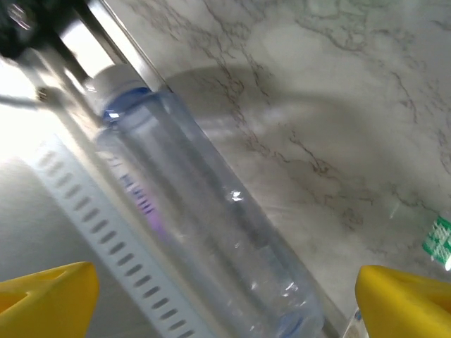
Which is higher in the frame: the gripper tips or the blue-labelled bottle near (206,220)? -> The blue-labelled bottle near (206,220)
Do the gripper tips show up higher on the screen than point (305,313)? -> Yep
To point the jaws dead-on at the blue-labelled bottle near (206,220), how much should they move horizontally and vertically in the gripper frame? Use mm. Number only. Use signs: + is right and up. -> (-15, -40)
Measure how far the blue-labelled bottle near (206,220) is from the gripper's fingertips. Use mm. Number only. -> 101
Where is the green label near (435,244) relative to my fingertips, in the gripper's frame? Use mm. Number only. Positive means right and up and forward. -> (112, -26, 49)
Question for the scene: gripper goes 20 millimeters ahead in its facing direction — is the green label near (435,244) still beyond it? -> Yep
